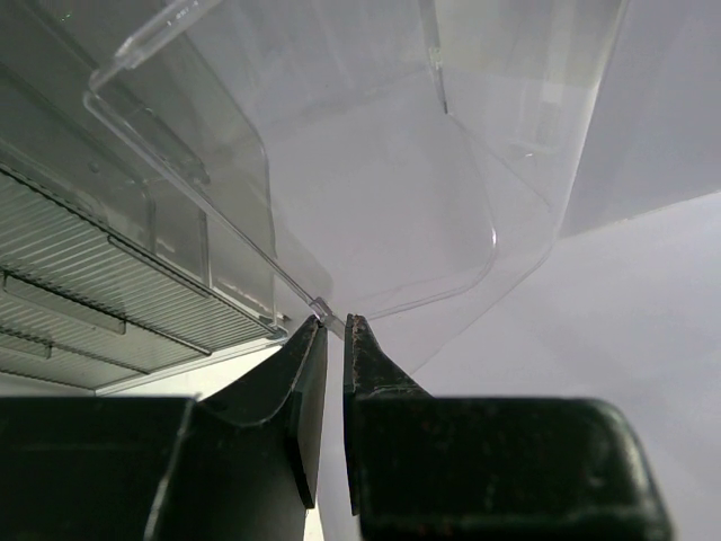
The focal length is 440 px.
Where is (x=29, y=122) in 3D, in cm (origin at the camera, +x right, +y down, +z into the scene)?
(-24.0, -11.4, 32.6)

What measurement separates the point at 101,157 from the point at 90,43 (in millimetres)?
98

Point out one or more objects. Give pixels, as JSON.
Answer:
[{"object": "pulled-out clear drawer", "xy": [383, 192]}]

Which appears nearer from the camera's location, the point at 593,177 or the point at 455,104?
the point at 455,104

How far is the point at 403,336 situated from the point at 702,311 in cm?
46.4

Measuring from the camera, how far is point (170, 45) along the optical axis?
31.7 cm

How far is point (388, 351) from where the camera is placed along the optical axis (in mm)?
769

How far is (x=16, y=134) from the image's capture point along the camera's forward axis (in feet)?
1.074

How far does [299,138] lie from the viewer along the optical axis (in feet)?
1.374

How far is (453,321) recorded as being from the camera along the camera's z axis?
0.773 metres

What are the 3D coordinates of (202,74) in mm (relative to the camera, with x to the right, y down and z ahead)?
(-117, -156, 342)

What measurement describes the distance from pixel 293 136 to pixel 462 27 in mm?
171

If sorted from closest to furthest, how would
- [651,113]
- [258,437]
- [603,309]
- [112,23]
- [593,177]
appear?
[258,437] → [112,23] → [651,113] → [593,177] → [603,309]

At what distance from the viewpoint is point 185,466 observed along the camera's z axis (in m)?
0.036

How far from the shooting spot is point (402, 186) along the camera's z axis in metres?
0.512

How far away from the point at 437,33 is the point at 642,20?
0.214 metres

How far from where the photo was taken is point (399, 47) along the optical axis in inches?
14.11

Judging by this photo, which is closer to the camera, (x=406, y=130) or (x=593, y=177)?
(x=406, y=130)
